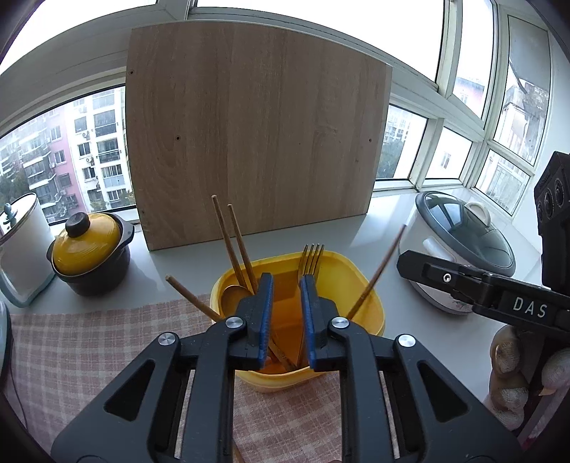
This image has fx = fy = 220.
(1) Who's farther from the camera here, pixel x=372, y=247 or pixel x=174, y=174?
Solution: Pixel x=372, y=247.
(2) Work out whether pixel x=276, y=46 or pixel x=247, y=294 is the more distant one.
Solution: Pixel x=276, y=46.
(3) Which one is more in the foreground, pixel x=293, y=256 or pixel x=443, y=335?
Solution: Pixel x=293, y=256.
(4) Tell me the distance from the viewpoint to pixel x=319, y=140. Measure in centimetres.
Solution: ~41.8 centimetres.
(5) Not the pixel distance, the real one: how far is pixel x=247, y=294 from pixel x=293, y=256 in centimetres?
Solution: ~6.1 centimetres.
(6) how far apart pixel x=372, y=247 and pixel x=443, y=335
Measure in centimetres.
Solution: ~25.9 centimetres.
